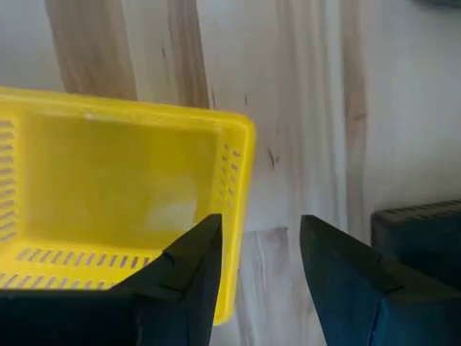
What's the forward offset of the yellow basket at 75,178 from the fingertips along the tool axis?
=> 92 mm
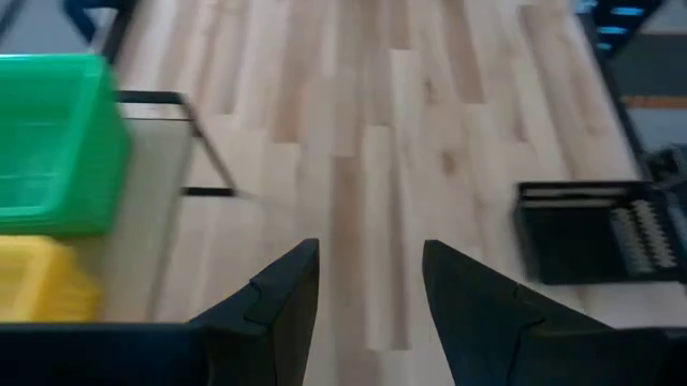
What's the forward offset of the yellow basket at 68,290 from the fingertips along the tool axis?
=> 69 mm
